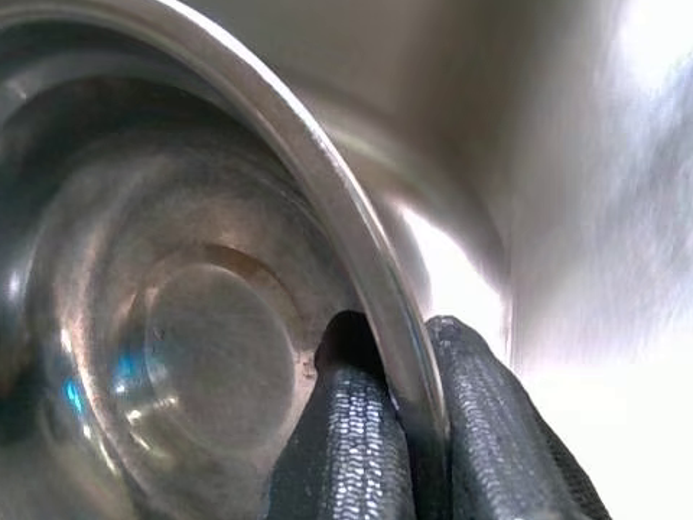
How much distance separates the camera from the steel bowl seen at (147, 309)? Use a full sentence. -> The camera's distance to the steel bowl seen at (147, 309) comes out to 5.6 in.
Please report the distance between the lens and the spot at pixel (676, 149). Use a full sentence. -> The estimated depth of the spot at pixel (676, 149) from the camera is 8.6 in.
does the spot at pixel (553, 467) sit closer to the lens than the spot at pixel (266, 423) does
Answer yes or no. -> Yes
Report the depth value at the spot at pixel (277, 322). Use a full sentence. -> The camera's distance to the spot at pixel (277, 322) comes out to 5.0 in.
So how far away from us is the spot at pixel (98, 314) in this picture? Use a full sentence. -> In camera coordinates, the spot at pixel (98, 314) has a depth of 5.8 in.
